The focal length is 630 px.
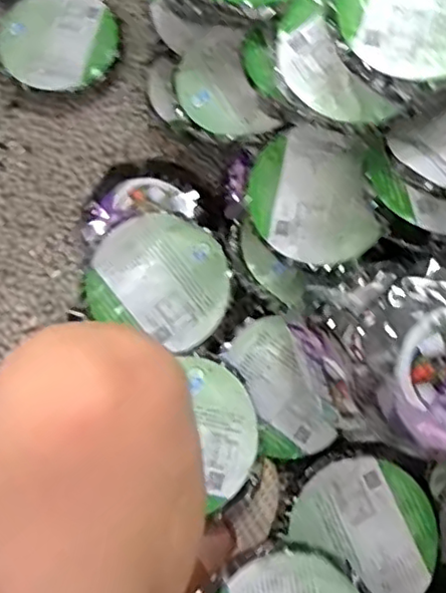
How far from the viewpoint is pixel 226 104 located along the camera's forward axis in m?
0.679

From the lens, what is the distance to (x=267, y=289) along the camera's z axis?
2.348ft

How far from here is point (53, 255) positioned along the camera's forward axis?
82.4cm

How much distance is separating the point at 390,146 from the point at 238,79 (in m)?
0.209

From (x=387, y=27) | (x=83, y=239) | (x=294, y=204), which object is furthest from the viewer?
(x=83, y=239)

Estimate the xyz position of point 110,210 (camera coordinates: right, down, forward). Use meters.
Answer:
(-0.131, -0.107, 0.765)

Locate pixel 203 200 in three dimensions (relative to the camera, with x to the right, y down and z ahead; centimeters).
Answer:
(-2.3, -12.4, 79.0)

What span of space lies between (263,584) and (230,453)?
0.389 ft

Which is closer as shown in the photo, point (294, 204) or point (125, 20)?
point (294, 204)

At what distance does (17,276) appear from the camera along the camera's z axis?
823 millimetres

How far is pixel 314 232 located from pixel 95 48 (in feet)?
1.331

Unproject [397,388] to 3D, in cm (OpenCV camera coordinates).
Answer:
(14.1, 7.2, 50.8)

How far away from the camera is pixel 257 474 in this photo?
677 millimetres

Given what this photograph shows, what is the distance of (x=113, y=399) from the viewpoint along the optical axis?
1.163 feet

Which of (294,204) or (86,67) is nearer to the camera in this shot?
(294,204)

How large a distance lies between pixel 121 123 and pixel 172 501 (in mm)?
590

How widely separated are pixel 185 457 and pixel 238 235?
34.9 cm

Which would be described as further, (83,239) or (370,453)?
(83,239)

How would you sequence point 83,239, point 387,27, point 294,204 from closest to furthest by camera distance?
point 387,27 → point 294,204 → point 83,239

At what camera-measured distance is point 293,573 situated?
0.629 metres

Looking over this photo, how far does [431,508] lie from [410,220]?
0.309 meters

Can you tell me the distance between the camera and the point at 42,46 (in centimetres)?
84.6

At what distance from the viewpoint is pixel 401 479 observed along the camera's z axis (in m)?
0.687
